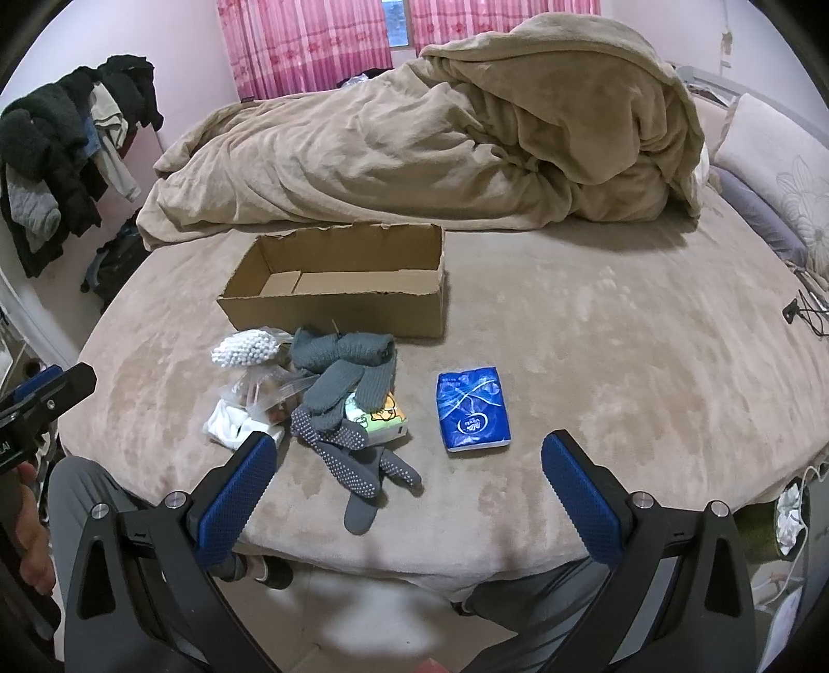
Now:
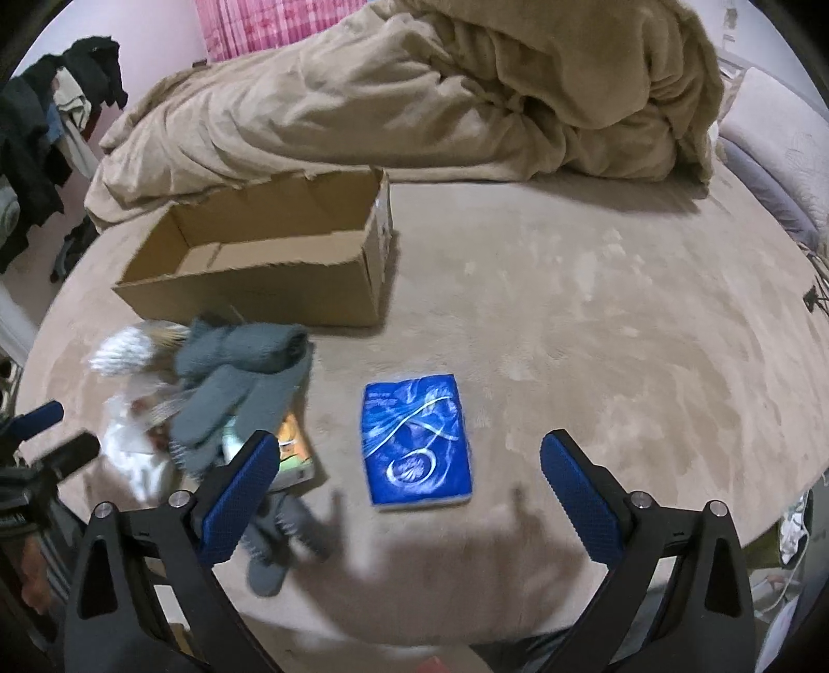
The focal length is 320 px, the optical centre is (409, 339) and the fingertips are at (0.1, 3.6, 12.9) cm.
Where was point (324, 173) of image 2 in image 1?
[396, 225]
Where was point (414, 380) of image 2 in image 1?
[471, 370]
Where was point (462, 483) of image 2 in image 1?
[504, 432]
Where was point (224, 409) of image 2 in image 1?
[346, 387]
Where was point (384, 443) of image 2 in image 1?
[454, 409]
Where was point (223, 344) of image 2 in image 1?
[336, 345]
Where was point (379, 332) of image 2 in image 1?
[441, 341]
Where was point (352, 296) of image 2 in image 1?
[427, 317]
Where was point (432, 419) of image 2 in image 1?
[484, 394]
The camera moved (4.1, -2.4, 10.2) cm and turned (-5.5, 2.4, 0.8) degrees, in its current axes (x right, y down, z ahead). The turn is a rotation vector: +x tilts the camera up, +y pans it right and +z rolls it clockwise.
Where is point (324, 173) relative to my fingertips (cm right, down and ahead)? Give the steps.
Same point in image 1: (396, 225)
Lens distortion: too large to triangulate
Estimated depth ≈ 24.4 cm
Right of the camera ≈ -7.4 cm
Down from the camera ≈ -14.5 cm
Offset = (right, down, depth) − fingertips = (-7.4, -14.5, 24.4) − (0.1, 3.6, 12.9) = (-7.5, -18.1, 11.5) cm
Between the fingers? no
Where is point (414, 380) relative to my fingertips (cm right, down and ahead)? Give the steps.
Same point in image 1: (471, 370)
Lens distortion: small
Without the rotation = (471, 370) rotated by (5.5, -2.4, -0.8) degrees = (457, 338)
Disparity in x = 457 − 414 = 43 px
Pixels from centre = 457 − 409 = 48 px
Depth = (focal length × move right − pixels from centre × move ahead) / disparity = (320 × 4.1 − 48 × 10.2) / 43 = (1312 − 489.6) / 43 = 822.4 / 43 = 19.1 cm
Right of the camera = (x − centre x) × depth / focal length = (414 − 409) × 19.1 / 320 = 0.3 cm
Down from the camera = (y − centre y) × depth / focal length = (380 − 339) × 19.1 / 320 = 2.4 cm
Offset = (right, down, depth) − fingertips = (0.3, 2.4, 19.1) − (0.1, 3.6, 12.9) = (0.2, -1.2, 6.2) cm
Between the fingers? no
